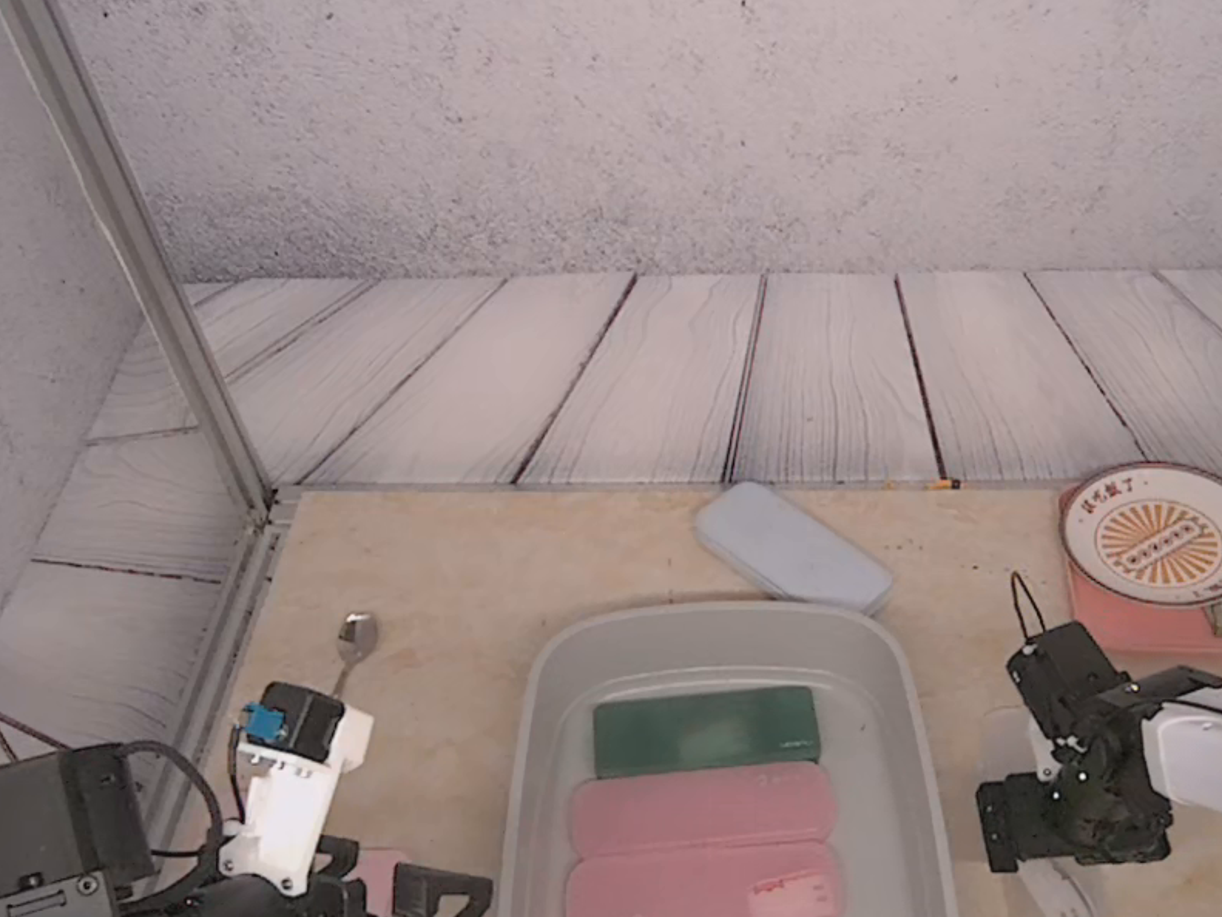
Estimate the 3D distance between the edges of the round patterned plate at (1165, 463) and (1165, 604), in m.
0.176
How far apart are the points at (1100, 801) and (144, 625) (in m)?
0.838
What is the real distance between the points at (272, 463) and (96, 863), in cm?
85.9
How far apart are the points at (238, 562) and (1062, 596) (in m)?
0.855
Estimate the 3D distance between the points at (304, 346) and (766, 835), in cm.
65.0
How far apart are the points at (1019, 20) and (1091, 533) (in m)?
0.497
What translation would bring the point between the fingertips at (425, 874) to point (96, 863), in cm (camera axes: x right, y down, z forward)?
-8.3, -4.8, -17.1
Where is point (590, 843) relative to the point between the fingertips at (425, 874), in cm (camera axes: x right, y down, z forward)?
4.5, 6.1, 33.6
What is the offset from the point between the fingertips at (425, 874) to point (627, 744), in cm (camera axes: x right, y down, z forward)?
7.1, -1.4, 38.4
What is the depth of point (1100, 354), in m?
1.151
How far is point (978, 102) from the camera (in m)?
0.956
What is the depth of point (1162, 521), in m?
1.179
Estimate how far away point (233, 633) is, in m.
1.147
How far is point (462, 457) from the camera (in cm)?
124.7
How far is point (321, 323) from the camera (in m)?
1.112
